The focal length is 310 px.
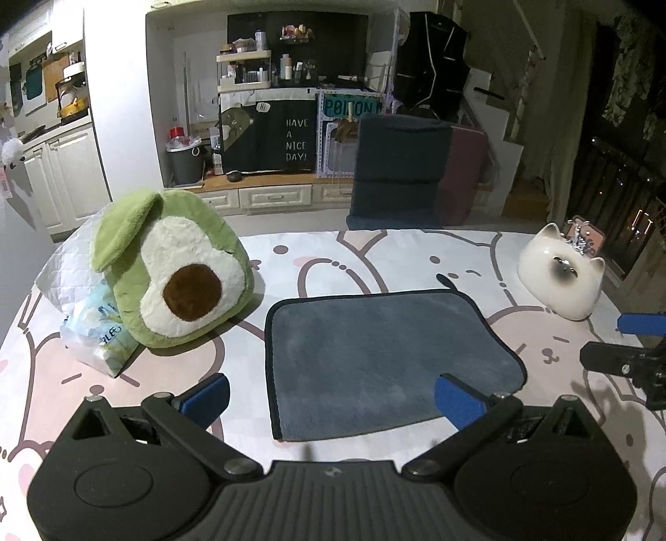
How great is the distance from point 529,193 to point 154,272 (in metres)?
3.045

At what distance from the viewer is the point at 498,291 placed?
1.542ft

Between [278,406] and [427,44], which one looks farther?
[427,44]

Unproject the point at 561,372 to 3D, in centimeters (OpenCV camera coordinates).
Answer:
(33.5, 10.0, 35.5)

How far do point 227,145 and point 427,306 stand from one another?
1.866m

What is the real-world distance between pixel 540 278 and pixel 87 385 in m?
0.697

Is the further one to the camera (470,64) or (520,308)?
(470,64)

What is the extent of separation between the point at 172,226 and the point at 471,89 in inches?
83.15

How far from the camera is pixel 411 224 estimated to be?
120.8cm

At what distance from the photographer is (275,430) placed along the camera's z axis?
271mm

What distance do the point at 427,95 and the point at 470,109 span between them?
0.369 m

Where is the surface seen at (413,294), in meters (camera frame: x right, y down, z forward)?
(0.117, -0.013, 0.440)

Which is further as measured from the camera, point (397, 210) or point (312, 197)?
point (312, 197)

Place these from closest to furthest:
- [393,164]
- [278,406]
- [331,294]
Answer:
[278,406], [331,294], [393,164]

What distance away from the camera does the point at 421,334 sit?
15.12 inches

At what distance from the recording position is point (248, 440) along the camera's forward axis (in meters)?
0.284

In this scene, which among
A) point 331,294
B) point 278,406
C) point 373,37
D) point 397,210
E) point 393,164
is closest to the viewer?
point 278,406

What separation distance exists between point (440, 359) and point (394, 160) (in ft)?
3.065

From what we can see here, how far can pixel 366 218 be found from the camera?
48.39 inches

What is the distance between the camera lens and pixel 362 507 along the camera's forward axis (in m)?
0.048

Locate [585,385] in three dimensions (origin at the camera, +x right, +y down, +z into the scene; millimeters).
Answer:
(377, 121, 337)

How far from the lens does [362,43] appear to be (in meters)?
1.611

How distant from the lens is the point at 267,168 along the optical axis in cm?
190.3
